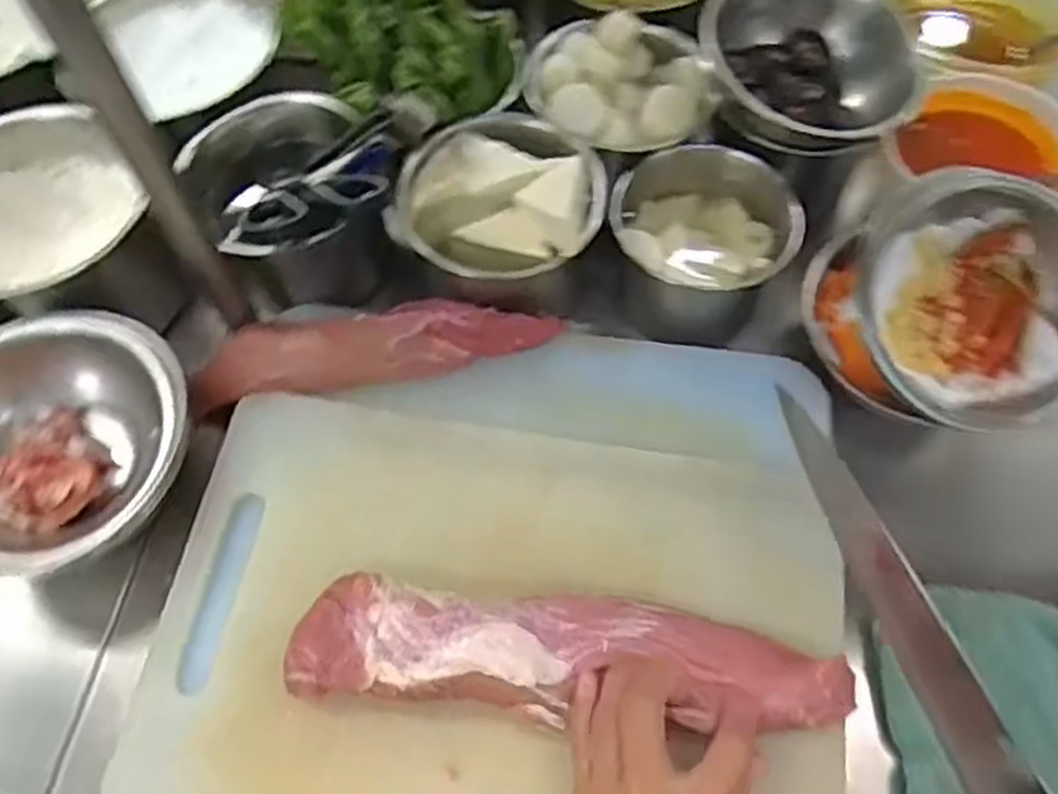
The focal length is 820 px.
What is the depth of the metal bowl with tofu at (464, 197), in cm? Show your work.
Edges: (394, 198), (607, 198)
Physical span: about 14.5 cm
Span in the image = 607 - 394 = 213 px
Distance from the camera = focal length * physical span / span in the image = 820 * 14.5 / 213 = 55.8 cm
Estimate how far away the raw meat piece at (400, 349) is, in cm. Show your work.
Edges: (190, 388), (564, 322)
Physical span: about 25.1 cm
Span in the image = sqrt((564 - 190)^2 + (388 - 322)^2) = 380 px
Distance from the camera = focal length * physical span / span in the image = 820 * 25.1 / 380 = 54.2 cm
